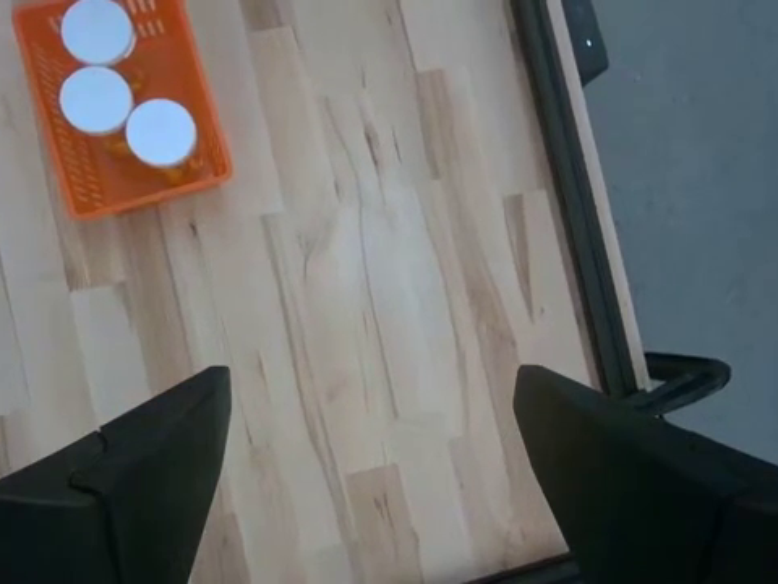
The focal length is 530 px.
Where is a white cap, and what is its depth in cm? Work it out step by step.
Location: (98, 103)
Edge pixels: (60, 100), (132, 100)
Size in pixels = 132 - 60 = 72 px
Real size ~ 4.5 cm
Depth = focal length * real size / size in pixels = 530 * 4.5 / 72 = 33.1 cm
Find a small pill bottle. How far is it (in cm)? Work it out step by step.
Location: (98, 30)
Edge pixels: (60, 33), (135, 33)
Size in pixels = 135 - 60 = 75 px
Real size ~ 4.8 cm
Depth = focal length * real size / size in pixels = 530 * 4.8 / 75 = 33.9 cm
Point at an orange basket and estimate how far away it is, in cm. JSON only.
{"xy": [107, 184], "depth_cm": 40.5}
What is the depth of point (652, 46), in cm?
135.6
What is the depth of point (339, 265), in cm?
42.2
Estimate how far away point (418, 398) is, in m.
0.42
